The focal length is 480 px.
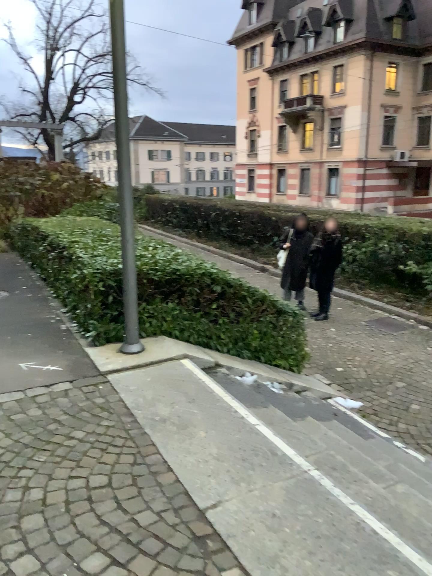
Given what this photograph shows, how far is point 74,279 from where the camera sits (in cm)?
461

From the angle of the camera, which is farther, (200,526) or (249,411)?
(249,411)

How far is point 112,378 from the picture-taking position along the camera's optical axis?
12.0 ft

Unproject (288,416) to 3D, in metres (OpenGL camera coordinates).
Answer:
(0.53, -0.98, -3.48)

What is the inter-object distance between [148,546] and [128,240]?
2389 millimetres

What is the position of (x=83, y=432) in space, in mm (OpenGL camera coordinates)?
(-795, -907, -2885)

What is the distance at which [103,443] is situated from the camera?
277cm

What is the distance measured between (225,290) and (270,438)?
7.17ft

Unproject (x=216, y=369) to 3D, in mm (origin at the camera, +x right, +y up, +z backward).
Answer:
(8, -754, -4129)

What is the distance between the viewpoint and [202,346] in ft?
15.0

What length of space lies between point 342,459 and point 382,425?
6.32ft

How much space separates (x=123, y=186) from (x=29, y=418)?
1.81m

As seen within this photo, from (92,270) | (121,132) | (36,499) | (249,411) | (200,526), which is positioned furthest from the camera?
(92,270)

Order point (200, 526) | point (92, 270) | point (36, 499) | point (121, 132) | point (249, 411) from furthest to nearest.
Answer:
1. point (92, 270)
2. point (121, 132)
3. point (249, 411)
4. point (36, 499)
5. point (200, 526)

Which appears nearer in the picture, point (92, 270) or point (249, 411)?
point (249, 411)

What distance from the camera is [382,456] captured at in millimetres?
3336

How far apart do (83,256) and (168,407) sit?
2071mm

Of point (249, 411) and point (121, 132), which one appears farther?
point (121, 132)

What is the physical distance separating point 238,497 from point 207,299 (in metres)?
2.63

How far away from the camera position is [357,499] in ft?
7.66

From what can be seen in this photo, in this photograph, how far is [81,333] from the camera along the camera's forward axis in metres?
4.42

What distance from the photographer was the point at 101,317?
4484 millimetres

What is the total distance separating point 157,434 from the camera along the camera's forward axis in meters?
2.88
